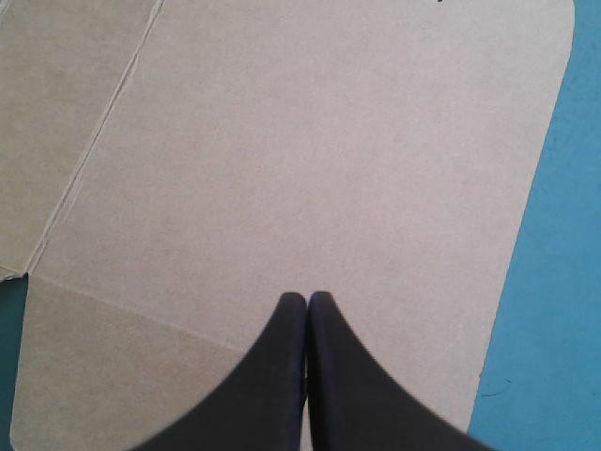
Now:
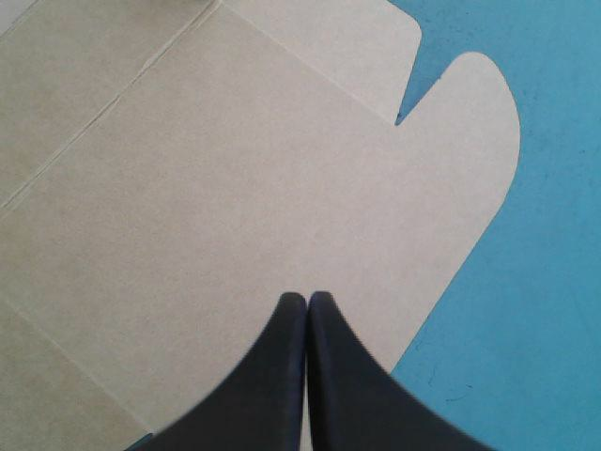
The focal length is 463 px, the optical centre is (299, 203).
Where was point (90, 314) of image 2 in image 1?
[99, 293]
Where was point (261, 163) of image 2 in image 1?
[285, 128]
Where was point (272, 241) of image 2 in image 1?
[296, 218]
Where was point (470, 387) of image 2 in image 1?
[510, 382]
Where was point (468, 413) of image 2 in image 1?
[505, 410]
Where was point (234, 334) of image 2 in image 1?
[253, 319]
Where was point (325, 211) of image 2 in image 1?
[355, 185]
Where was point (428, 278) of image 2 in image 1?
[469, 262]
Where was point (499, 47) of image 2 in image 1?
out of view
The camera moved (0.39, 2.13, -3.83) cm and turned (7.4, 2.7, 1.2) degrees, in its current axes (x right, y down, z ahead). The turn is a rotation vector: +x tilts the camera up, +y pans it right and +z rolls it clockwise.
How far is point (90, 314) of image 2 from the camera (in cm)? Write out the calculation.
Match in image 1: (99, 293)
Lens distortion: small
Without the rotation = (99, 293) rotated by (-7.4, -2.7, -1.2) degrees = (68, 365)
Parallax in y = 365 − 314 = 51 px
Pixels from centre = 365 − 203 = 162 px
Depth = (focal length × move down − pixels from centre × move ahead) / parallax = (463 × 2.13 − 162 × (-3.83)) / 51 = (986.19 − (-620.46)) / 51 = 1606.65 / 51 = 31.5 cm
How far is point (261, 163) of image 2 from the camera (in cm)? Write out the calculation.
Match in image 1: (285, 128)
Lens distortion: small
Without the rotation = (285, 128) rotated by (-7.4, -2.7, -1.2) degrees = (262, 189)
Parallax in y = 189 − 163 = 26 px
Pixels from centre = 189 − 203 = -14 px
Depth = (focal length × move down − pixels from centre × move ahead) / parallax = (463 × 2.13 − (-14) × (-3.83)) / 26 = (986.19 − 53.62) / 26 = 932.57 / 26 = 35.9 cm
